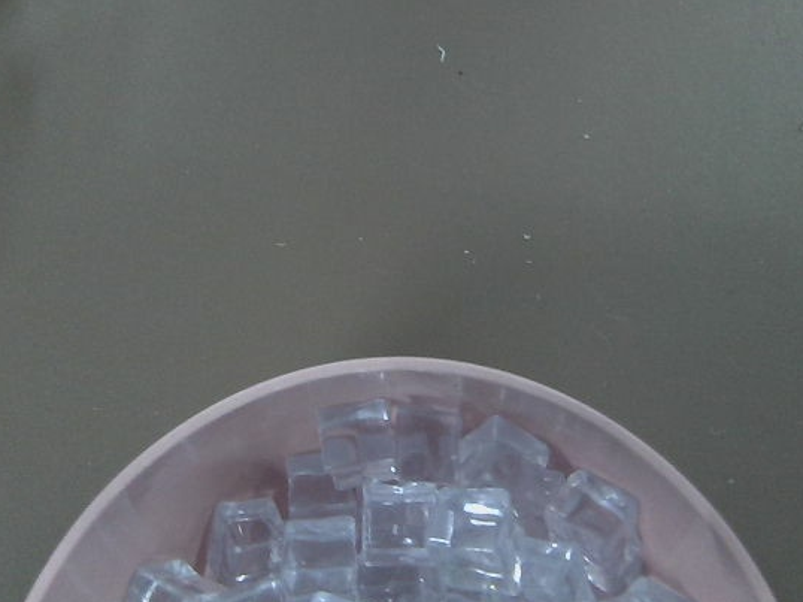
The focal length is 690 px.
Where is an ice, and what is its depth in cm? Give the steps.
Location: (591, 514)
Edge pixels: (564, 487), (639, 568)
Span in the image = sqrt((639 - 564)^2 + (568 - 487)^2) = 110 px
Physical span ≈ 3.1 cm
Distance from the camera = focal length * physical span / span in the image = 690 * 3.1 / 110 = 19.4 cm
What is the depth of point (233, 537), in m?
0.228
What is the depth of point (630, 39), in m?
0.299
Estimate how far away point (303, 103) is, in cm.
29.3
